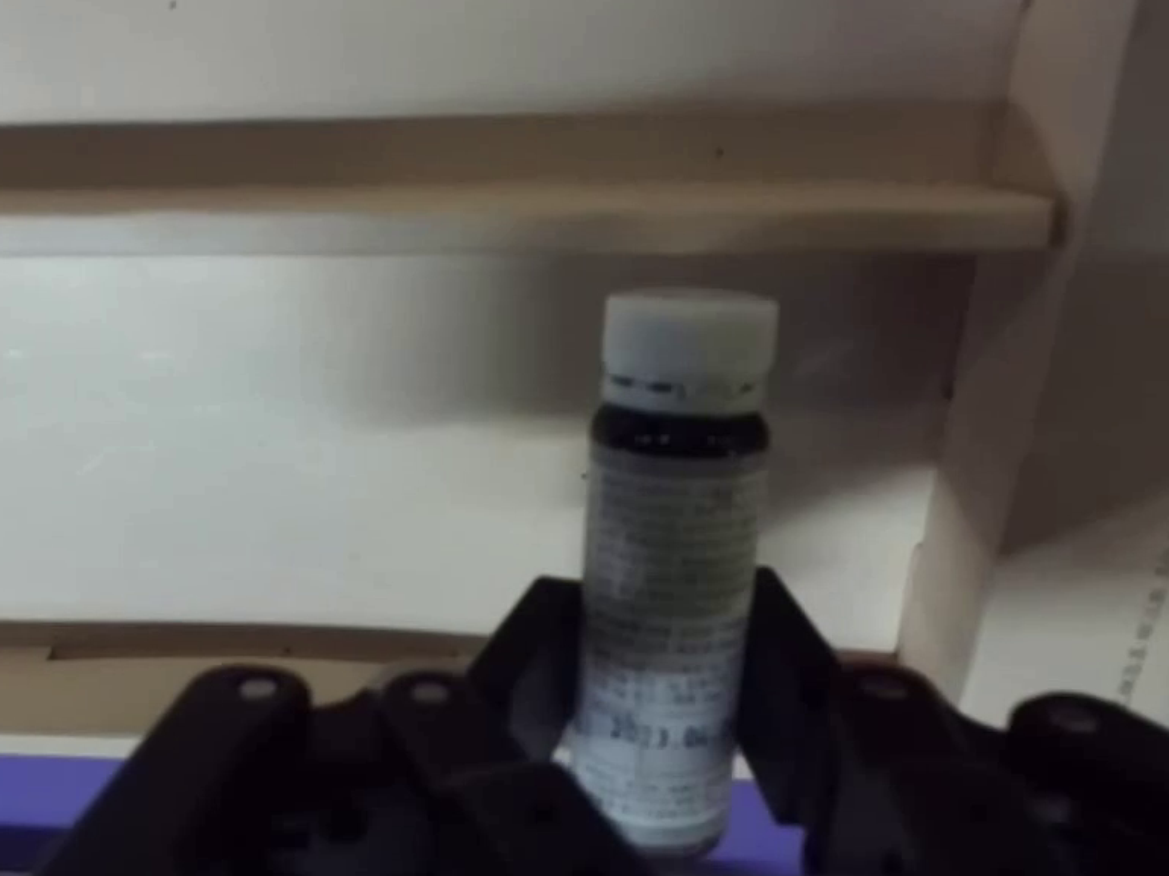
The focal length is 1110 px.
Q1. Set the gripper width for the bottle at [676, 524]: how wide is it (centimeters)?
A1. The physical width of the bottle at [676, 524] comes out to 2.3 cm.

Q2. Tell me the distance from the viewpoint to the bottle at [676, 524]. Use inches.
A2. The distance between the lens and the bottle at [676, 524] is 5.6 in.

